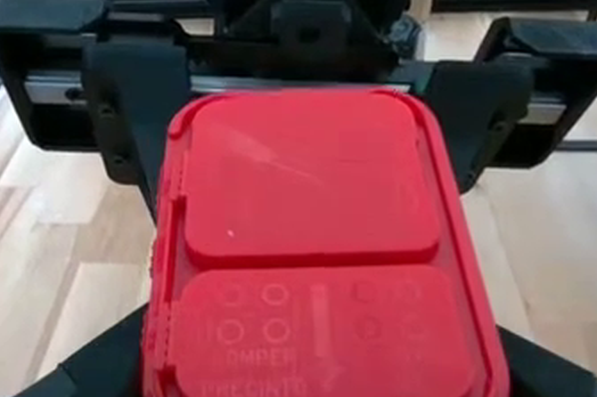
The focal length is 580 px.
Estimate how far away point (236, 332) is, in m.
0.077
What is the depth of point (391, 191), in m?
0.090
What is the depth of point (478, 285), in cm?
8.1
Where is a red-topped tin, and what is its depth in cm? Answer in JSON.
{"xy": [321, 353], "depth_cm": 7.5}
